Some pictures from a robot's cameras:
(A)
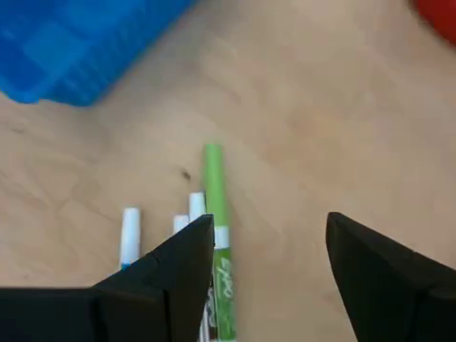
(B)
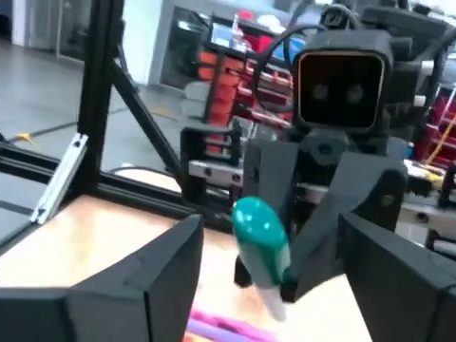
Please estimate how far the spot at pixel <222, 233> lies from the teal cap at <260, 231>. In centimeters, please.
Roughly 46.0 centimetres.
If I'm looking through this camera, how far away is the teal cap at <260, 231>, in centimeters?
Roughly 9.0 centimetres.
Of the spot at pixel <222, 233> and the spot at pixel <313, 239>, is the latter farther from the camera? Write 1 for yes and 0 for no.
0
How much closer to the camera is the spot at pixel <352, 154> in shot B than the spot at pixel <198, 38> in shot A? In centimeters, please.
4.8 centimetres.
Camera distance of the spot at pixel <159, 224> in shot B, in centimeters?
Roughly 51.6 centimetres.
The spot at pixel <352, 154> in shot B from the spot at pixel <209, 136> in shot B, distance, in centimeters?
Roughly 9.3 centimetres.
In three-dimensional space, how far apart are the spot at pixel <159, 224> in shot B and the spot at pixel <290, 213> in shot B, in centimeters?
Roughly 40.3 centimetres.
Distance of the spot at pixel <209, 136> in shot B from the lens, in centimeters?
Roughly 20.1 centimetres.
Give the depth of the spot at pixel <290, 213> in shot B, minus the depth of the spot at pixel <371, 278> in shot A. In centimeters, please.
7.3 centimetres.
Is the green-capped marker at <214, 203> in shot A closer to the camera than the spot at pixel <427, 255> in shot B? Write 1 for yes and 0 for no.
0
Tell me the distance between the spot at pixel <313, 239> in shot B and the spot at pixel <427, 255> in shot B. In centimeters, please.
Roughly 4.4 centimetres.
